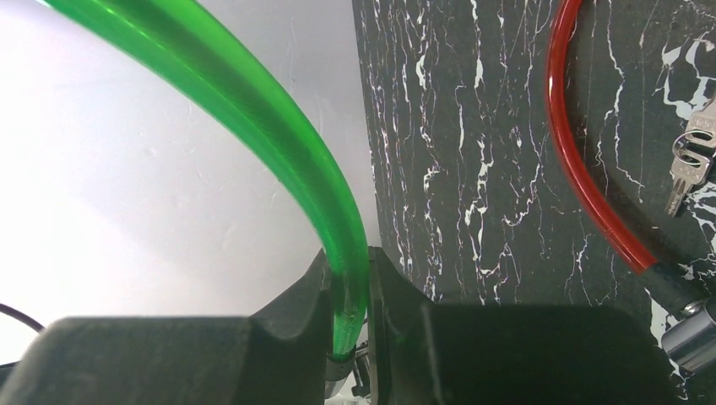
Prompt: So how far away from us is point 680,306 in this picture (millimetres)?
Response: 198mm.

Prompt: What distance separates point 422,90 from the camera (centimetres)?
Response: 47.4cm.

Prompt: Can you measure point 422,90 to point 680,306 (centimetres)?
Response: 35.6cm.

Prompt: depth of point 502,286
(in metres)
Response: 0.392m.

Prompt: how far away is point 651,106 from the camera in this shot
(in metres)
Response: 0.209m.

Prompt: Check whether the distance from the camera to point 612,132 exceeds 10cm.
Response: Yes.

